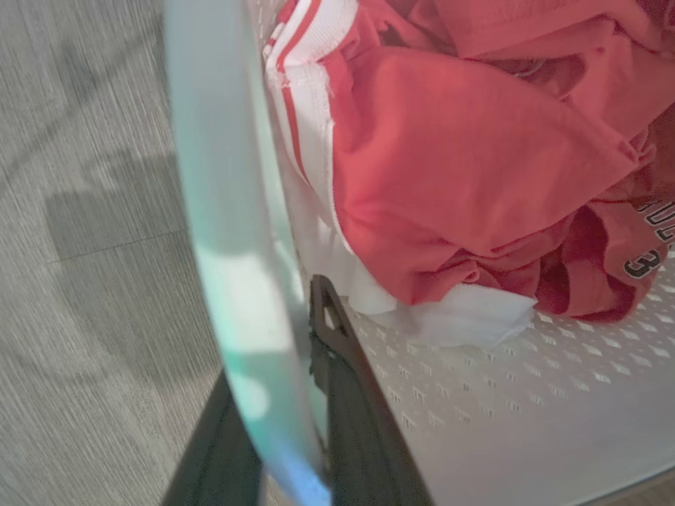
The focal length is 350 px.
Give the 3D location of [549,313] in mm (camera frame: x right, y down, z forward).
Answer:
(106, 30, 181)

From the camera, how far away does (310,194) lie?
5.32 inches

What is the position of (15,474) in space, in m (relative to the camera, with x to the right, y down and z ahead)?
(-0.230, 0.160, 0.220)

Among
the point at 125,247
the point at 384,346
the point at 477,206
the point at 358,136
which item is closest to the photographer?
the point at 358,136

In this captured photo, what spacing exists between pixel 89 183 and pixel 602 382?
26.8 centimetres

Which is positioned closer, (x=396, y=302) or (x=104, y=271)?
(x=396, y=302)

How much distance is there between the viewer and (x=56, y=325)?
19.9cm

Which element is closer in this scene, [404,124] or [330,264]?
[404,124]

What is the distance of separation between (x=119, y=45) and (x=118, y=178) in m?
0.071

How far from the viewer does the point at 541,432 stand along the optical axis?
13.0 centimetres

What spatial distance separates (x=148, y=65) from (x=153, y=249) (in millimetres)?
105

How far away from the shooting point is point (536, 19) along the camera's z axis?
0.124 meters

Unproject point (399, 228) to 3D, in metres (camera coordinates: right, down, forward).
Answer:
(0.026, -0.010, 0.147)

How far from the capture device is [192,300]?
220 mm

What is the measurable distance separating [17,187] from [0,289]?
2.53 inches

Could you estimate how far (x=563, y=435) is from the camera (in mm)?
128

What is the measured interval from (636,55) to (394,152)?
102 millimetres

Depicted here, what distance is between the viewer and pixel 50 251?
186mm

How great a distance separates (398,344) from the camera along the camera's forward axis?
0.170 metres

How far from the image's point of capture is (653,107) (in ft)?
0.449

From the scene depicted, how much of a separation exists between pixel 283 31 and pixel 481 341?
156 mm

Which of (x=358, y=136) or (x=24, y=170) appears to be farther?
(x=24, y=170)

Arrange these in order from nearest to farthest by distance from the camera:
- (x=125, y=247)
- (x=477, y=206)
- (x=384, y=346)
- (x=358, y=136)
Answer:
(x=358, y=136) < (x=477, y=206) < (x=384, y=346) < (x=125, y=247)
